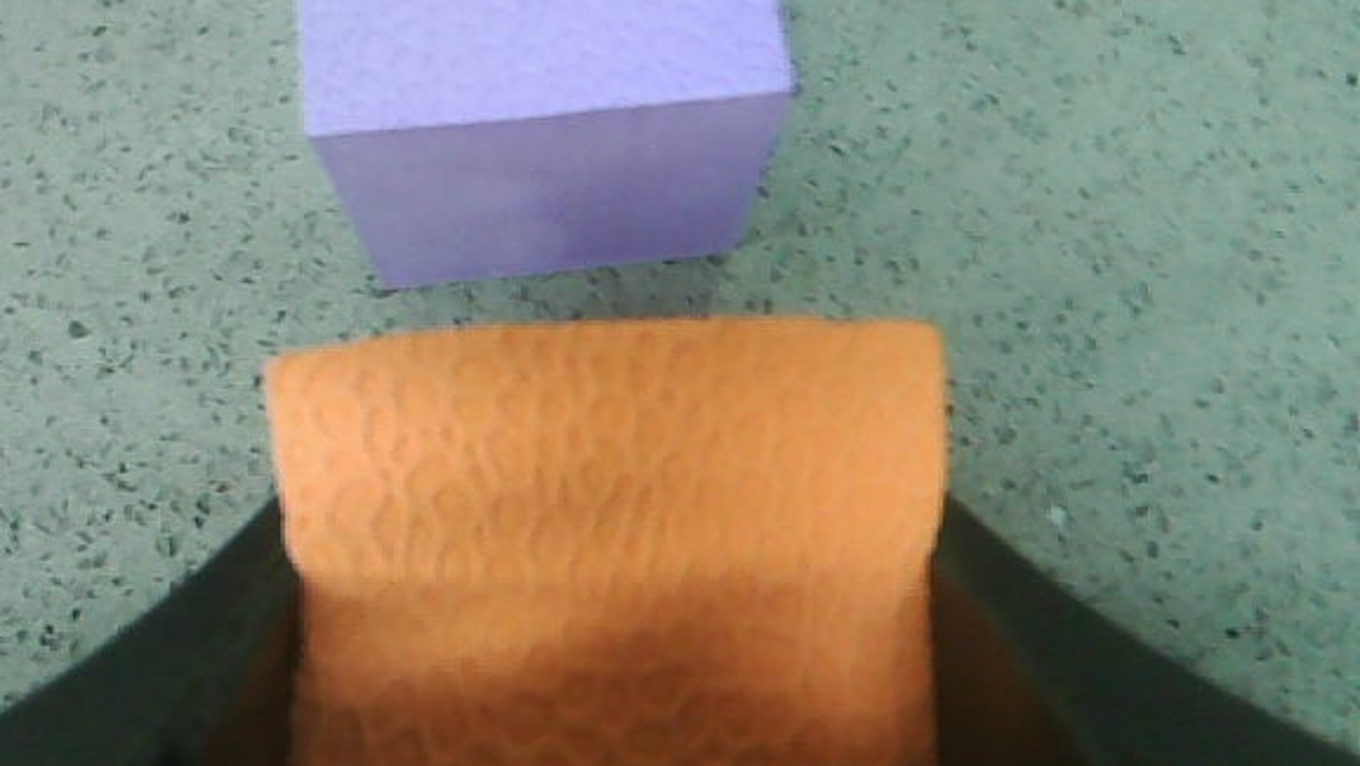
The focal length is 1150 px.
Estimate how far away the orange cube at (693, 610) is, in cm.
9.4
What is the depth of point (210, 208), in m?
0.197
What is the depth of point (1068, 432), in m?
0.189
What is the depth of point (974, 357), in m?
0.192
